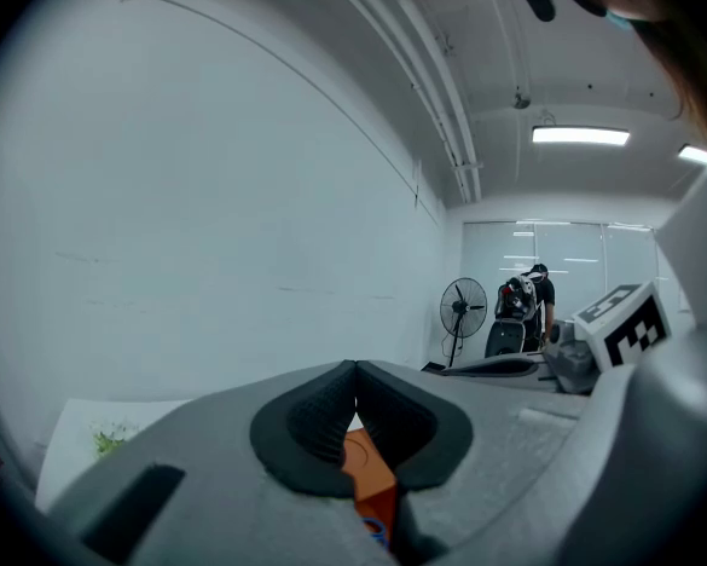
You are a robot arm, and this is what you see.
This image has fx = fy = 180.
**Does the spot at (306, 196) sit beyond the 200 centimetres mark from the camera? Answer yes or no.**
No

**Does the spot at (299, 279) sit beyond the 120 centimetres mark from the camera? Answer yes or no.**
No

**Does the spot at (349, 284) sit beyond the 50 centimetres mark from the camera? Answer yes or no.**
Yes

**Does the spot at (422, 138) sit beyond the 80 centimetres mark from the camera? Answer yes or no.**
Yes

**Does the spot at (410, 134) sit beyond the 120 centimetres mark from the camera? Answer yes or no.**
Yes

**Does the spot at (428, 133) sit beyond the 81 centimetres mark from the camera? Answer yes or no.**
Yes

